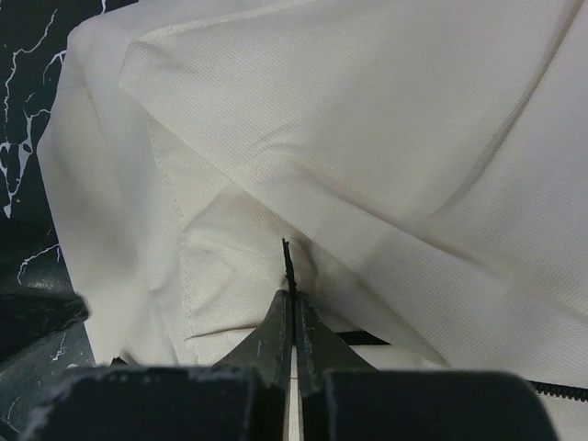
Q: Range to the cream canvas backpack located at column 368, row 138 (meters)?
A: 0.134 meters
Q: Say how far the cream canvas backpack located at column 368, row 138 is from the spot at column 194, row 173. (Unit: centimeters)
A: 8.6 centimeters
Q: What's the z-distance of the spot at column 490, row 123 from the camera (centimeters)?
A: 12.3 centimeters
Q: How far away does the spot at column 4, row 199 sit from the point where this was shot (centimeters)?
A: 22.0 centimeters
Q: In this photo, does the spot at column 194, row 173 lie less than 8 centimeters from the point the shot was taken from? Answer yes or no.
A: no
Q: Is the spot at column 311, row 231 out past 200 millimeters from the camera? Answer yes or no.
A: no
